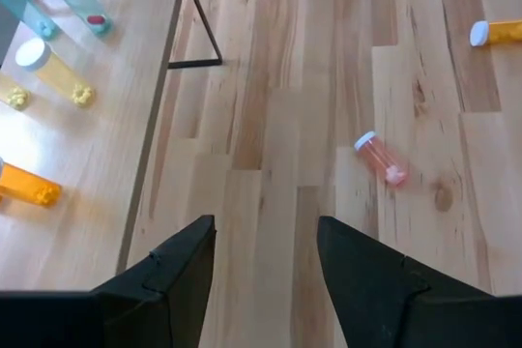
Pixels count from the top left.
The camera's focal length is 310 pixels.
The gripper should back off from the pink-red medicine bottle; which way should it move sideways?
left

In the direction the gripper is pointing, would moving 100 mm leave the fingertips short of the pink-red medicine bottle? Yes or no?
yes

